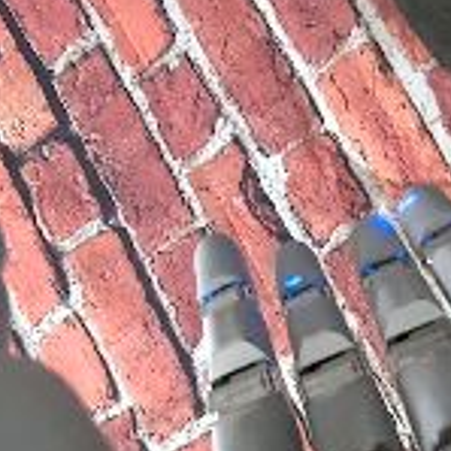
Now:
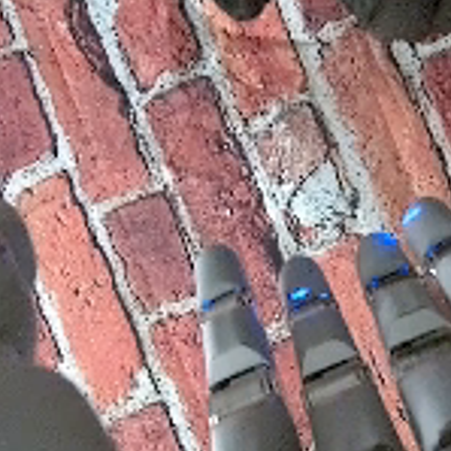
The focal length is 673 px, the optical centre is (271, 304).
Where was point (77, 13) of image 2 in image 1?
[251, 187]
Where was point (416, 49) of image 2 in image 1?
out of view
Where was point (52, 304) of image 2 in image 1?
out of view
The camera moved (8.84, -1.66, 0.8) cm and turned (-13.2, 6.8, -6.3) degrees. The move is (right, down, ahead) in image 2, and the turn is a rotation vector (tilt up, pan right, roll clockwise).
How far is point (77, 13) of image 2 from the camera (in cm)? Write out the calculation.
In image 1: (251, 187)
Lens distortion: small, but non-square pixels can throw off triangulation
Depth by eye ≈ 53.9 cm
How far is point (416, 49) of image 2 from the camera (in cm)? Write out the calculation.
In image 1: out of view, so can't triangulate
Depth by eye ≈ 51.3 cm
